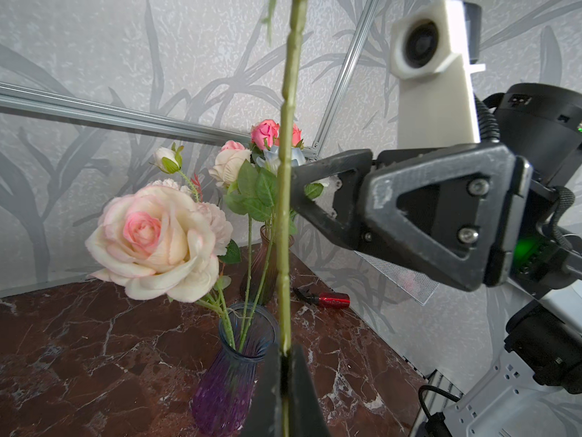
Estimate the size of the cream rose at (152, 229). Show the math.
Real size ≈ 7.2 cm
Edge pixels: (149, 298), (155, 185)
Size in pixels = √((155 - 149)² + (298 - 185)²) = 113 px
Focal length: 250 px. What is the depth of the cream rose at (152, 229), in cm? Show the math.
Depth = focal length × real size / size in pixels = 250 × 7.2 / 113 = 15.9 cm
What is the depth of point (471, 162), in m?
0.106
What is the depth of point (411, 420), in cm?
60.8
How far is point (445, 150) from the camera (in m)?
0.111
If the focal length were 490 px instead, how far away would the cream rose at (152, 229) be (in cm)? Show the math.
Depth = focal length × real size / size in pixels = 490 × 7.2 / 113 = 31.2 cm
